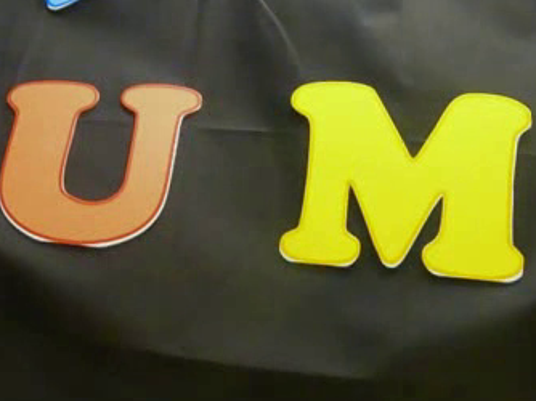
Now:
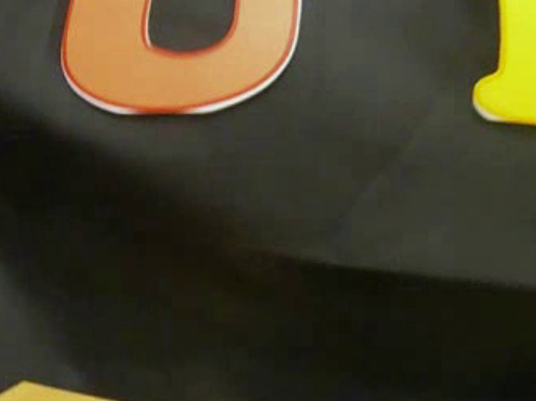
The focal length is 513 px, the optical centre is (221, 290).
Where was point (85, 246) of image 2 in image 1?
[2, 331]
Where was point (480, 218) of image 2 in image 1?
[277, 325]
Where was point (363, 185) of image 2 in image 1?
[198, 301]
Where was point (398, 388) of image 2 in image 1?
out of view
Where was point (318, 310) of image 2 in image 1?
[165, 385]
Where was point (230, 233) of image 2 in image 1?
[107, 330]
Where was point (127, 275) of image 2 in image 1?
[31, 355]
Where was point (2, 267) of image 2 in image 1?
out of view
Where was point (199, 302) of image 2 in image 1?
[82, 377]
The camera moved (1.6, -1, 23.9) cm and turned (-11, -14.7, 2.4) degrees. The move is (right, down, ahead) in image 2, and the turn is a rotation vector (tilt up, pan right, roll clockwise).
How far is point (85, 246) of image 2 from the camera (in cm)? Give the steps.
In image 1: (2, 331)
Lens distortion: too large to triangulate
Depth: about 57.7 cm
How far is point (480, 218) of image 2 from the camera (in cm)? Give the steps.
In image 1: (277, 325)
Lens distortion: too large to triangulate
Depth: about 43.1 cm
